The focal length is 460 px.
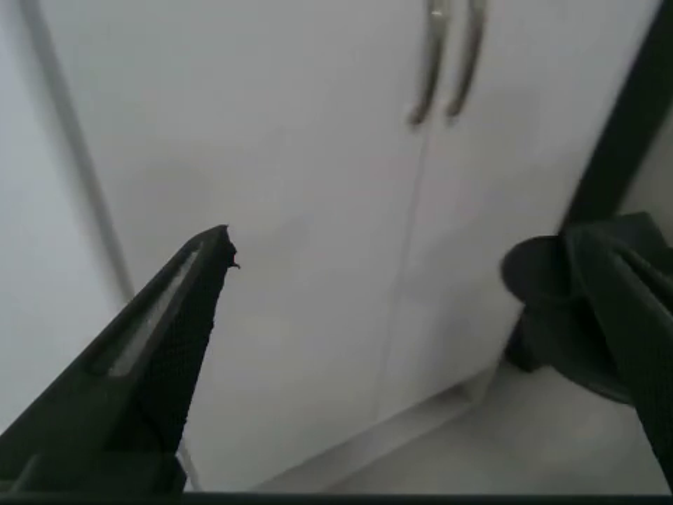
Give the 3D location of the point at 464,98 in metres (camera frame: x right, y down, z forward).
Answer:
(0.120, -0.144, 0.421)

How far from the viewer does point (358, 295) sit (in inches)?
19.80

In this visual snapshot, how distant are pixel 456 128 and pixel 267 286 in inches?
9.30

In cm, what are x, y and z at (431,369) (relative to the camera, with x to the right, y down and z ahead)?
(15.2, 18.9, 72.3)

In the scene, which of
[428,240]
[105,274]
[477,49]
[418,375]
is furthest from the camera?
[418,375]

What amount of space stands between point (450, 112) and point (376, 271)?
0.180 metres

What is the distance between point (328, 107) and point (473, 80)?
6.12 inches

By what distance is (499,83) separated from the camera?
1.436ft

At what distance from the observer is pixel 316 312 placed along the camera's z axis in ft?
1.573

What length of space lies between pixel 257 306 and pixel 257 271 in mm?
42

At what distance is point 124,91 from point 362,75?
16.8 cm

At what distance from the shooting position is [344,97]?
352mm

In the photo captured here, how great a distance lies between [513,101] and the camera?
462mm

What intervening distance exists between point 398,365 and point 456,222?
24.2cm

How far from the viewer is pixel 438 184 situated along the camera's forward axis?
0.469m

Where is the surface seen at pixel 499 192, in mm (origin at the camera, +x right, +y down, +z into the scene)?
(197, -72, 537)

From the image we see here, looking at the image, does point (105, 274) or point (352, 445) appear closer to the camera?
point (105, 274)

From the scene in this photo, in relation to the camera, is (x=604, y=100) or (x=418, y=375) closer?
(x=604, y=100)

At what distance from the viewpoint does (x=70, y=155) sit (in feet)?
0.898

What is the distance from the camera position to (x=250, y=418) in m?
0.528

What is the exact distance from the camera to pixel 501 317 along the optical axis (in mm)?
748

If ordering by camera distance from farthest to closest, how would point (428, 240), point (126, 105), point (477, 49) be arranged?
1. point (428, 240)
2. point (477, 49)
3. point (126, 105)

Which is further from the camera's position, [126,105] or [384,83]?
[384,83]
